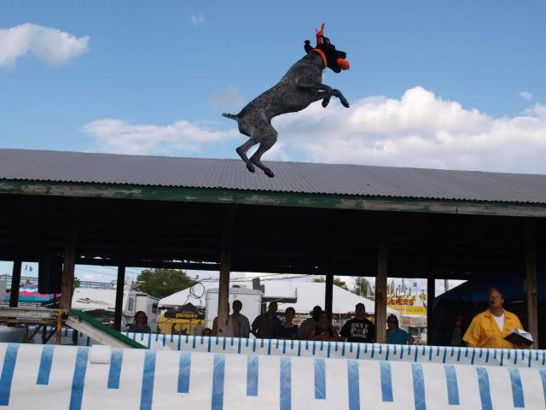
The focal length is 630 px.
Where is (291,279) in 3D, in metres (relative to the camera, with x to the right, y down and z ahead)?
(0.97, 3.95, 33.50)

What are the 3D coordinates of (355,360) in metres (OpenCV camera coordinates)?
(0.62, 1.17, 4.76)

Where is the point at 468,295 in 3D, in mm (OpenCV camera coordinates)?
(3933, 1808, 12711)

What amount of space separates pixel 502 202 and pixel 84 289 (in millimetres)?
33505

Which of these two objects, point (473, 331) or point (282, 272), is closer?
point (473, 331)

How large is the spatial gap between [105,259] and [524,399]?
1286 centimetres

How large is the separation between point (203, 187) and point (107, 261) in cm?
910

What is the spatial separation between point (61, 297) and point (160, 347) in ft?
11.2

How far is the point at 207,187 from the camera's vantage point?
8.09 meters

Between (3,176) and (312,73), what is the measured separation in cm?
458

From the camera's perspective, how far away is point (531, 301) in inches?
386

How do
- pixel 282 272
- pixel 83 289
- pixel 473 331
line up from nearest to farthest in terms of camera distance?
pixel 473 331
pixel 282 272
pixel 83 289

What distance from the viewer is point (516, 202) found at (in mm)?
8297

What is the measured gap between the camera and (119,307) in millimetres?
14977

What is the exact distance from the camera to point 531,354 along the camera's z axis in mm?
6039

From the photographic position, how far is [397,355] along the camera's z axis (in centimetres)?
620

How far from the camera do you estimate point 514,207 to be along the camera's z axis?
326 inches

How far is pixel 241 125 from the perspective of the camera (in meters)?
6.17

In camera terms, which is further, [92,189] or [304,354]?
[92,189]

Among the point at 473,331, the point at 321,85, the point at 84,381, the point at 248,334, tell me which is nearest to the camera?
the point at 84,381

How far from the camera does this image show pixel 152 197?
8.03 m

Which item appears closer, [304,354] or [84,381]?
[84,381]

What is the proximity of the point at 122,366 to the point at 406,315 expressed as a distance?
44.8 metres
